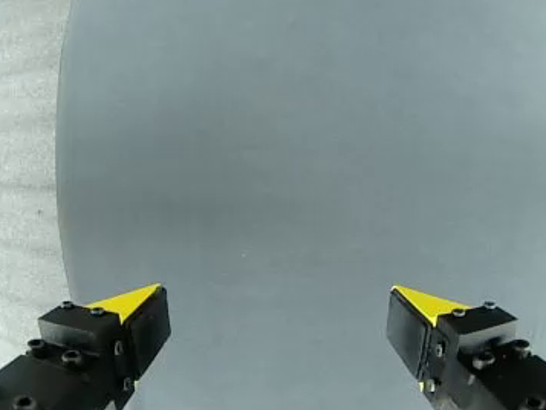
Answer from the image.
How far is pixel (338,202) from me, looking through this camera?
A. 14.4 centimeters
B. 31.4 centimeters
B
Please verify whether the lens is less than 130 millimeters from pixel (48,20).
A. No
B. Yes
A
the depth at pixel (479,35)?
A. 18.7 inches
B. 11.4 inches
B
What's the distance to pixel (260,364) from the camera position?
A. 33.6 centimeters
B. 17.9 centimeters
A
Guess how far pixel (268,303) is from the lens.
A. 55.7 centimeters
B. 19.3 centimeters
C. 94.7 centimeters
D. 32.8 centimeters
D
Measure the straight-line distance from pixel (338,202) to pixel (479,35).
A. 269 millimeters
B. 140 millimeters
A
